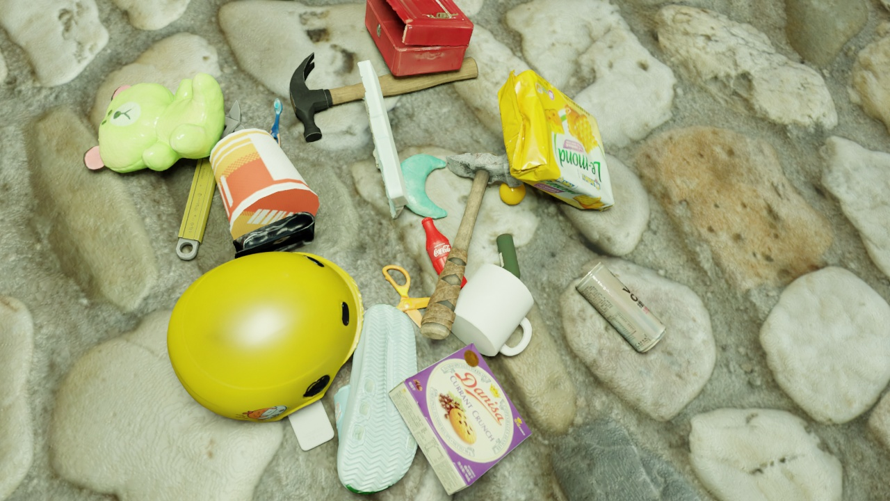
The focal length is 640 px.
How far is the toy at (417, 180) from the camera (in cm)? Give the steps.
Endpoints: (423, 153), (423, 216)
Actual size ≈ 9.6 cm
Apparent size = 216 − 153 = 63 px
Distance from the camera = focal length × actual size ÷ apparent size = 640 × 9.6 ÷ 63 = 97.5 cm
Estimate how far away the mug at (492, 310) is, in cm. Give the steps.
Endpoints: (492, 264), (492, 356)
Actual size ≈ 12.7 cm
Apparent size = 356 − 264 = 92 px
Distance from the camera = focal length × actual size ÷ apparent size = 640 × 12.7 ÷ 92 = 88.3 cm
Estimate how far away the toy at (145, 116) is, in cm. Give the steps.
Endpoints: (86, 153), (223, 130)
Actual size ≈ 19.4 cm
Apparent size = √((223 − 86)² + (153 − 130)²) = 139 px
Distance from the camera = focal length × actual size ÷ apparent size = 640 × 19.4 ÷ 139 = 89.3 cm
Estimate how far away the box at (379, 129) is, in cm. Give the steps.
Endpoints: (362, 60), (400, 211)
Actual size ≈ 22.0 cm
Apparent size = √((400 − 362)² + (211 − 60)²) = 156 px
Distance from the camera = focal length × actual size ÷ apparent size = 640 × 22.0 ÷ 156 = 90.3 cm
